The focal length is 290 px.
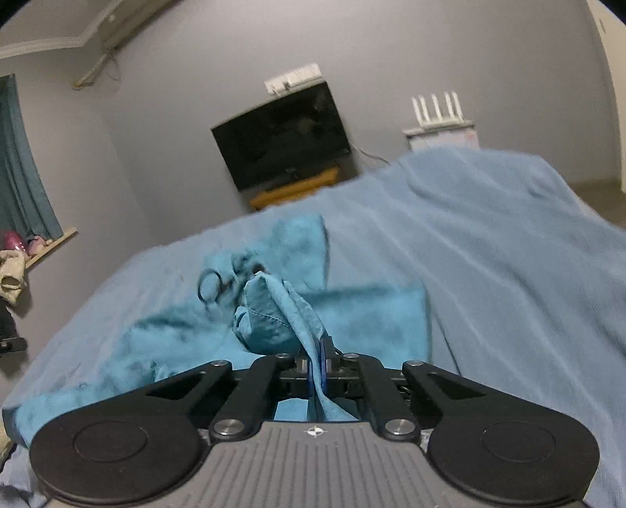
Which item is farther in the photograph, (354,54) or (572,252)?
(354,54)

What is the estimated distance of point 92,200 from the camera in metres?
1.813

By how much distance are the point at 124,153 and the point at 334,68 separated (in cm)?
182.9

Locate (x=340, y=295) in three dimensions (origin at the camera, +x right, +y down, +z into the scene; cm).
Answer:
(3.3, 3.3, 43.0)

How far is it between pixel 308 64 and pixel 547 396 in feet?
6.426

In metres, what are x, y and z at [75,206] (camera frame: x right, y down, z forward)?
(-1.826, -0.500, 1.663)

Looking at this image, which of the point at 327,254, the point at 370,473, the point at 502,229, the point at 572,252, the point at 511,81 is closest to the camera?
the point at 370,473

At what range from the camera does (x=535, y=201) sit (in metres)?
0.418

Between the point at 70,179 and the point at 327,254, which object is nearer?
the point at 327,254

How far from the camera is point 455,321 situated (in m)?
0.326

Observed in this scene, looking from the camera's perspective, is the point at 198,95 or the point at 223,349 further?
the point at 198,95

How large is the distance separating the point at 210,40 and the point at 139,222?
160.3cm

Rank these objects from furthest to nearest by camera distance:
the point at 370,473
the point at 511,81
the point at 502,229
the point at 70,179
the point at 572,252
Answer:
the point at 70,179
the point at 511,81
the point at 502,229
the point at 572,252
the point at 370,473

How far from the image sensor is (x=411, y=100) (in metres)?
1.540

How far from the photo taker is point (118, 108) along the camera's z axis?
1.803 metres

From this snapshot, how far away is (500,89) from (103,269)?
305.6cm

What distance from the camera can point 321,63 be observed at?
151.6cm

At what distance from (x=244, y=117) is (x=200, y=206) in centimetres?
85.1

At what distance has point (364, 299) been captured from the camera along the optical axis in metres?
0.408

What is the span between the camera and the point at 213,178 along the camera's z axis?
79.36 inches

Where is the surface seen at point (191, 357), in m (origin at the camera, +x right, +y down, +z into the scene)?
(-0.206, 0.139, 0.447)

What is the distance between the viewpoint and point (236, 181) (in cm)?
179.4

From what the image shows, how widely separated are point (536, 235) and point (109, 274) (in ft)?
8.098
